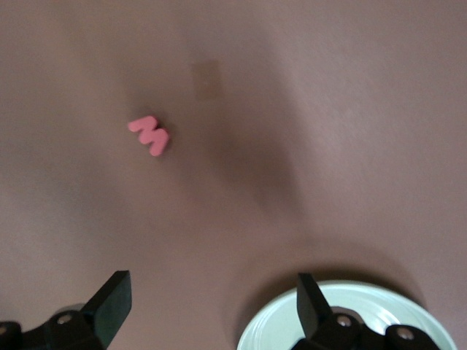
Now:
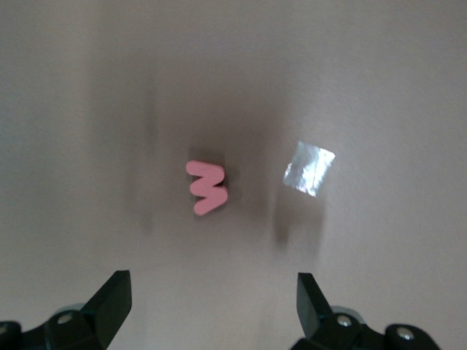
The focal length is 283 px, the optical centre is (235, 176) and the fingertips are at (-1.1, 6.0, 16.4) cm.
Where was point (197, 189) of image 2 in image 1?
[144, 139]
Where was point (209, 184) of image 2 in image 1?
[149, 130]
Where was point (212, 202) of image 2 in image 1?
[159, 142]
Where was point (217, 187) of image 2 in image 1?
[156, 130]
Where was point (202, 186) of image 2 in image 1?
[146, 134]
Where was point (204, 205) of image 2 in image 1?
[156, 147]
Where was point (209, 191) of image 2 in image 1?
[151, 135]
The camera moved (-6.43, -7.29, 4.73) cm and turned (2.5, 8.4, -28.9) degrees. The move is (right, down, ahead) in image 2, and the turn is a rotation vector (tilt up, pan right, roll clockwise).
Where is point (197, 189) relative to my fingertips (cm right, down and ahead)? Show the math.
Match in image 1: (144, 139)
Lens distortion: small
Corrected for the turn = (144, 139) rotated by (-2.5, -8.4, 28.9) degrees = (127, 98)
Shift in y = 98 - 189 = -91 px
Pixels from centre = 98 - 176 = -78 px
Depth = (focal length * move down - pixels from centre * move ahead) / shift = (283 * (-7.29) - (-78) * 4.73) / (-91) = (-2063.07 - (-368.94)) / (-91) = -1694.13 / (-91) = 18.6 cm
Right of the camera = (x - centre x) * depth / focal length = (197 - 235) * 18.6 / 283 = -2.5 cm
Down from the camera = (y - centre y) * depth / focal length = (189 - 176) * 18.6 / 283 = 0.9 cm
From the fingertips = (right, down, depth) - fingertips = (-2.5, 0.9, 18.6) - (-1.1, 6.0, 16.4) = (-1.4, -5.1, 2.2) cm
Would the fingertips close on that exact spot? no
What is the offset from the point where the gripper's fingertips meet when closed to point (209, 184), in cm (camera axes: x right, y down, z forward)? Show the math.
Match in image 1: (149, 130)
Lens distortion: small
Corrected for the turn = (149, 130) rotated by (-2.5, -8.4, 28.9) degrees = (136, 92)
Shift in y = 92 - 184 = -92 px
Pixels from centre = 92 - 176 = -84 px
Depth = (focal length * move down - pixels from centre * move ahead) / shift = (283 * (-7.29) - (-84) * 4.73) / (-92) = (-2063.07 - (-397.32)) / (-92) = -1665.75 / (-92) = 18.1 cm
Right of the camera = (x - centre x) * depth / focal length = (209 - 235) * 18.1 / 283 = -1.7 cm
Down from the camera = (y - centre y) * depth / focal length = (184 - 176) * 18.1 / 283 = 0.5 cm
From the fingertips = (right, down, depth) - fingertips = (-1.7, 0.5, 18.1) - (-1.1, 6.0, 16.4) = (-0.6, -5.5, 1.7) cm
Would the fingertips close on that exact spot? no
